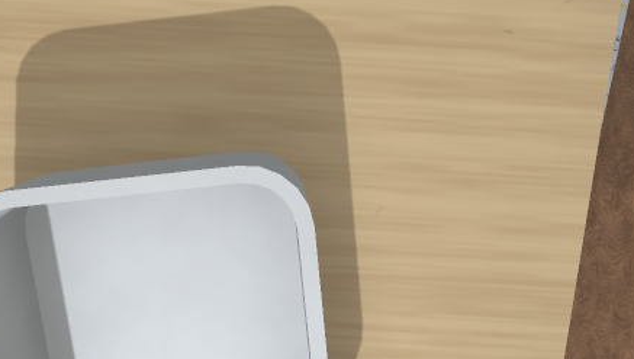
A string stretched from the bin at column 155, row 355 to the spot at column 145, row 106 would measure twelve centimetres.
Depth comparison of the bin at column 155, row 355 and the spot at column 306, row 282: the farther is the bin at column 155, row 355.
The spot at column 245, row 5 appears at a camera distance of twenty-nine centimetres.
The picture puts the spot at column 354, row 170 at a depth of thirty-one centimetres.
Measured from the camera, the farther of the spot at column 145, row 106 and the spot at column 608, row 342 is the spot at column 608, row 342.
The camera sees the spot at column 480, row 257 at a depth of thirty-one centimetres.
The actual distance between the spot at column 306, row 282 and the spot at column 354, row 170 is close to seven centimetres.
From the lens, the spot at column 311, row 199 is about thirty-one centimetres away.
